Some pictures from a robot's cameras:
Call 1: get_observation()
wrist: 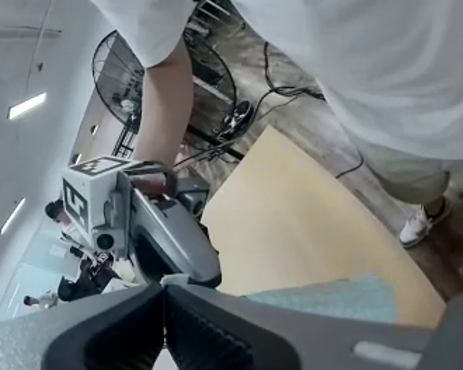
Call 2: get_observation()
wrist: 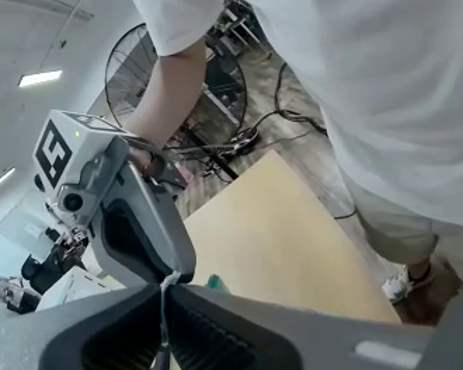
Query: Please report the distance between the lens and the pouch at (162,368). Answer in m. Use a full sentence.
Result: Along the camera's viewing axis, the pouch at (162,368) is 0.375 m out.
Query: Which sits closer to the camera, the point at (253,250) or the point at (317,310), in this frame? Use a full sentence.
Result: Comparing how far the point at (253,250) and the point at (317,310) are from the camera, the nearer is the point at (317,310).
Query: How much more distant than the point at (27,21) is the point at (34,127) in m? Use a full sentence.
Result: Subtracting the depth of the point at (27,21) from that of the point at (34,127) gives 1.801 m.
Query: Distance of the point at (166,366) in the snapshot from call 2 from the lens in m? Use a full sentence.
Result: In camera coordinates, the point at (166,366) in the snapshot from call 2 has a depth of 0.383 m.
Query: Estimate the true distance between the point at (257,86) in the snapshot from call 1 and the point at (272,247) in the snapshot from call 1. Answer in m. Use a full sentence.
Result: The point at (257,86) in the snapshot from call 1 and the point at (272,247) in the snapshot from call 1 are 2.593 m apart.
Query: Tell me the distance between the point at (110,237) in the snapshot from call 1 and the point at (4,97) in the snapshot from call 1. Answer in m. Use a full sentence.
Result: distance from the point at (110,237) in the snapshot from call 1 to the point at (4,97) in the snapshot from call 1 is roughly 4.970 m
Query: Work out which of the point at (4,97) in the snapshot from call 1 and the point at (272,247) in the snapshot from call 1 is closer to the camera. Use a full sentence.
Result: In the depth comparison of the point at (4,97) in the snapshot from call 1 and the point at (272,247) in the snapshot from call 1, the closer one is the point at (272,247) in the snapshot from call 1.
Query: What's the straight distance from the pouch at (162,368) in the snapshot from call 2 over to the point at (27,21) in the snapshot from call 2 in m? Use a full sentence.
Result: Going straight from the pouch at (162,368) in the snapshot from call 2 to the point at (27,21) in the snapshot from call 2 covers 4.638 m.
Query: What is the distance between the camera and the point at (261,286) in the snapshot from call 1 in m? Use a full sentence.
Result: Seen from the camera, the point at (261,286) in the snapshot from call 1 lies at a depth of 0.482 m.
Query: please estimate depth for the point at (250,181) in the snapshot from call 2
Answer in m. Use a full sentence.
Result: The distance from the camera to the point at (250,181) in the snapshot from call 2 is 0.679 m.
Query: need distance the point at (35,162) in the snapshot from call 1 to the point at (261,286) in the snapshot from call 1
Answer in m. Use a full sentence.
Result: The actual distance between the point at (35,162) in the snapshot from call 1 and the point at (261,286) in the snapshot from call 1 is close to 6.171 m.
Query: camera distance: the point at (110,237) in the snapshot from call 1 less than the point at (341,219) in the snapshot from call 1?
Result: Yep
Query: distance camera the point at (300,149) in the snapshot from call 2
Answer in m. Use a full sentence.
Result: In camera coordinates, the point at (300,149) in the snapshot from call 2 has a depth of 2.068 m.
